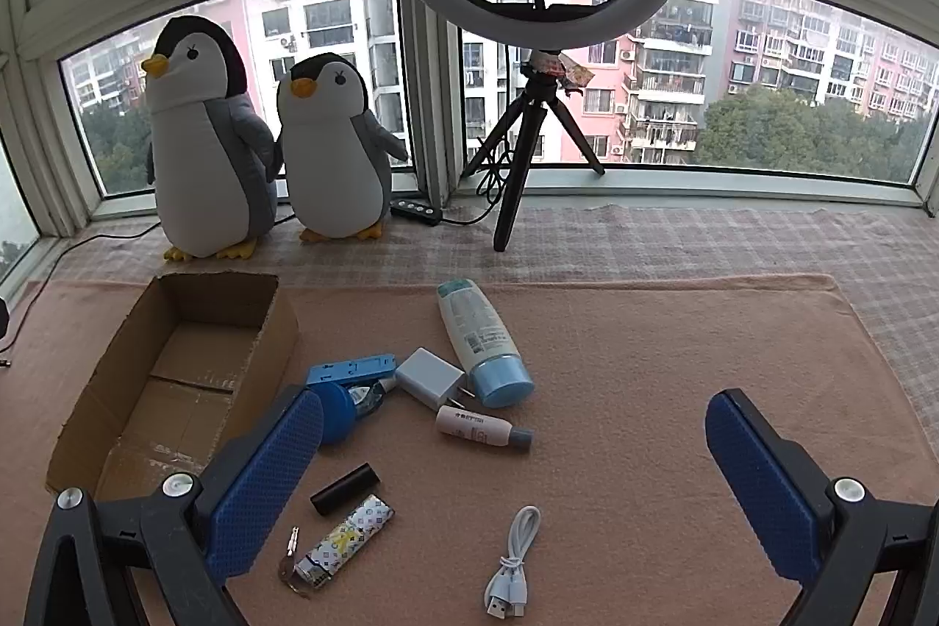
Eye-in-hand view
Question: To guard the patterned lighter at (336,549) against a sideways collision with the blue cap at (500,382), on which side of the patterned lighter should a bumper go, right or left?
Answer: right

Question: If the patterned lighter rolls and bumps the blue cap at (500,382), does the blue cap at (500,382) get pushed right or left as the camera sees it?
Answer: right

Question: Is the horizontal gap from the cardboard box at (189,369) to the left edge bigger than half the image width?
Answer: no

